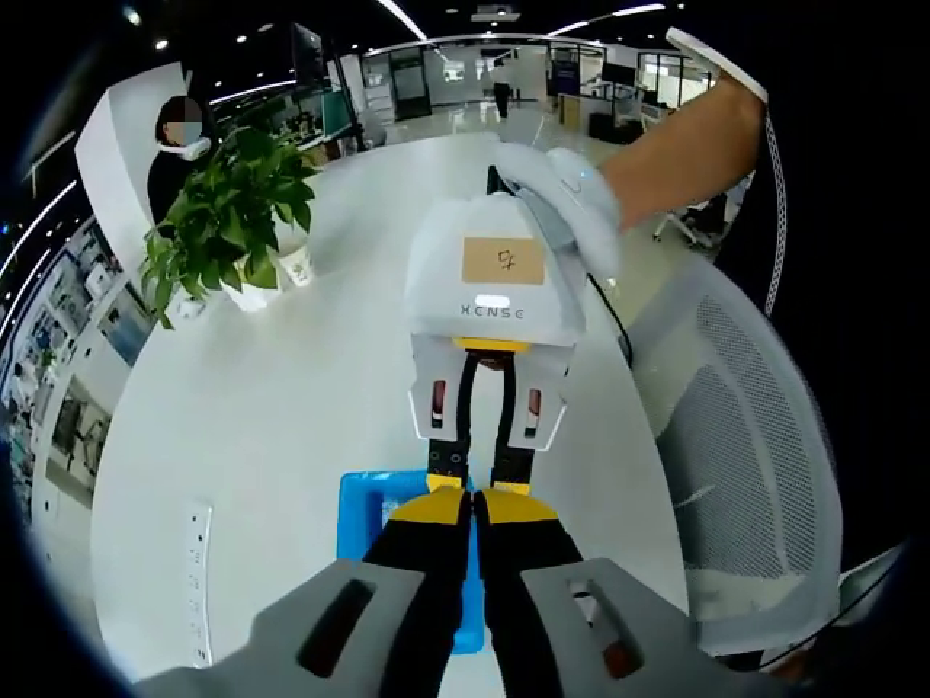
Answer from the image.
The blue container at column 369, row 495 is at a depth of 27.9 centimeters.
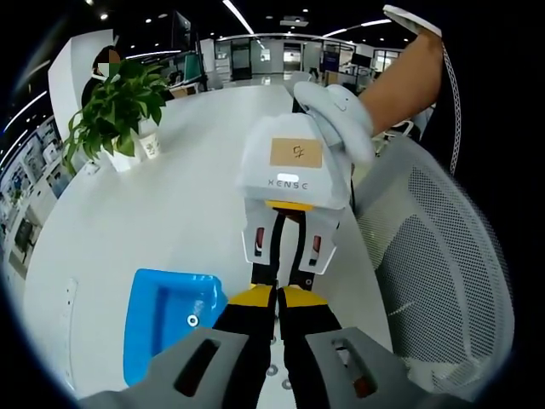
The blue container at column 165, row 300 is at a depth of 19.1 centimeters.
